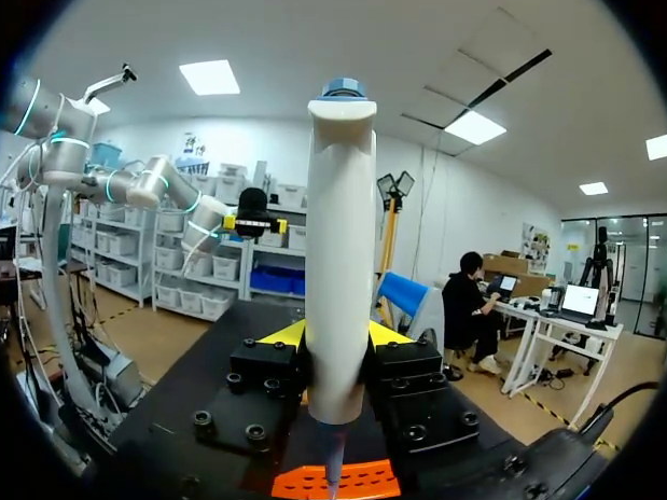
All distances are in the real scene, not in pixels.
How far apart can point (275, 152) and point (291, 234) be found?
3.917 feet

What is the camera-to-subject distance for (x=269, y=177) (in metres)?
2.595

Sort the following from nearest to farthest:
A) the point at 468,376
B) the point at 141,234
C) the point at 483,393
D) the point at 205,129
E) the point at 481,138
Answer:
the point at 483,393 → the point at 468,376 → the point at 141,234 → the point at 481,138 → the point at 205,129

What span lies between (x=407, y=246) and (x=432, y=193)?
2.797 ft

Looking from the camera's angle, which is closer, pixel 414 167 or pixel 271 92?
pixel 271 92

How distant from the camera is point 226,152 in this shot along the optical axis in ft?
8.286

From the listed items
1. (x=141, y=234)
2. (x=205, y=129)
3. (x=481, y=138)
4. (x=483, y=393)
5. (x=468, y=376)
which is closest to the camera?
(x=483, y=393)

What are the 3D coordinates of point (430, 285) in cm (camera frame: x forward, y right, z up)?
(294.5, 134.5, -49.7)

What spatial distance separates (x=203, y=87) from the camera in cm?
174.8

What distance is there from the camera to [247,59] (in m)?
1.437

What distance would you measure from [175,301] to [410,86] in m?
3.259

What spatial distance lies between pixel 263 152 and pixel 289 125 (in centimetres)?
49.9

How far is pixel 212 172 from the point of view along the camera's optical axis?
251.3 cm

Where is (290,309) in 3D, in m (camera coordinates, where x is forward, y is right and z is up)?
(1.007, -0.197, -0.274)

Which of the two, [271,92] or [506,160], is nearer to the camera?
[271,92]

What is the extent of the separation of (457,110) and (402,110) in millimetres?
629

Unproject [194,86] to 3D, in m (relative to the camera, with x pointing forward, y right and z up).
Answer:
(1.691, -1.579, 1.798)

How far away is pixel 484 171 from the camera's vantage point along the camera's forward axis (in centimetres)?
304.8

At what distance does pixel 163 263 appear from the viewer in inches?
78.40

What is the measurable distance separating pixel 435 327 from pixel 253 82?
8.562 ft

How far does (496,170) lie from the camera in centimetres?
300.6

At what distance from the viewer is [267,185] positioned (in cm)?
254.2

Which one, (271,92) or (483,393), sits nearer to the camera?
(483,393)
